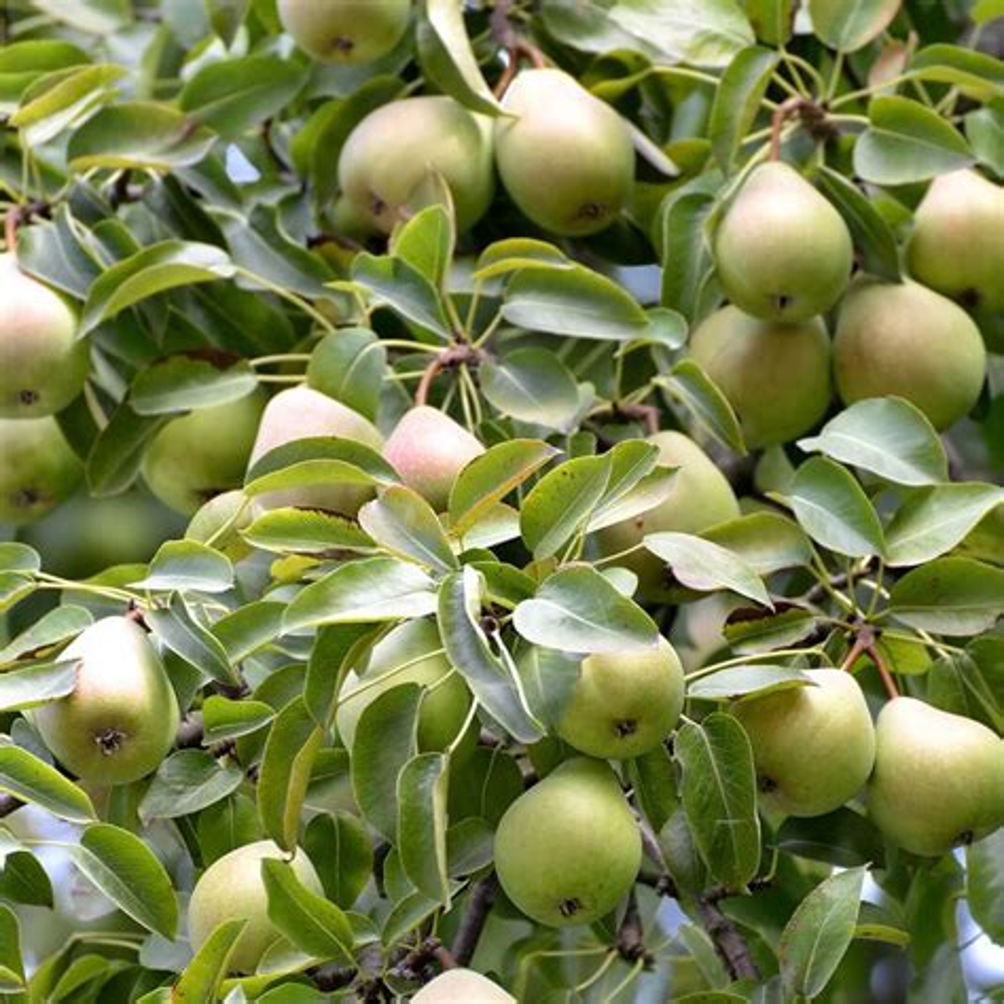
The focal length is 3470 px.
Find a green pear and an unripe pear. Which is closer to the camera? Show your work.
Green pear: pixel (113, 706), depth ≈ 135.5 cm
Unripe pear: pixel (674, 511), depth ≈ 150.9 cm
Compare the depths: 135.5 < 150.9
Closer to the camera: green pear
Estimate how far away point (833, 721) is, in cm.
138.1
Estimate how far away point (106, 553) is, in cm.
179.5
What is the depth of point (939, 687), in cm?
147.4
